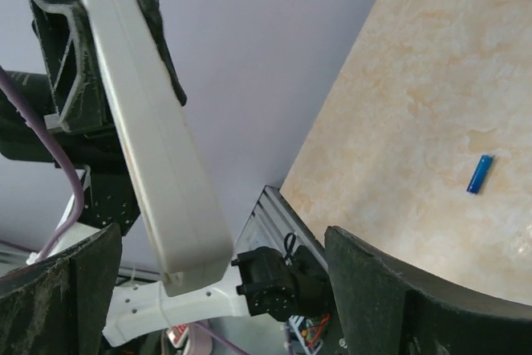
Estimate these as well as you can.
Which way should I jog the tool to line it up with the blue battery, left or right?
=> right
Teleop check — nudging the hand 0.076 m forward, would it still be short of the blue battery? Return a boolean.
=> true
